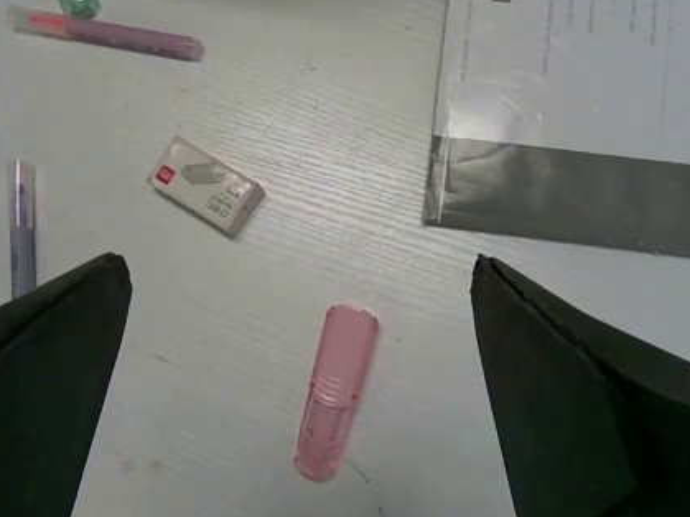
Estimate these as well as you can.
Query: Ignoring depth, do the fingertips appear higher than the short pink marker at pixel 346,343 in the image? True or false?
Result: True.
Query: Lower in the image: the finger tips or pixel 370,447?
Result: Pixel 370,447 is lower in the image.
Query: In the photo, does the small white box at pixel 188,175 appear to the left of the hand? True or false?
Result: true
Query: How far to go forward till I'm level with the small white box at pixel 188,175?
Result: 144 millimetres in the pointing direction.
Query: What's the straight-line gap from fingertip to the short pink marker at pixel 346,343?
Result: 182 millimetres in a straight line.
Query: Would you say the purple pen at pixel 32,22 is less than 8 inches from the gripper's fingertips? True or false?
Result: false
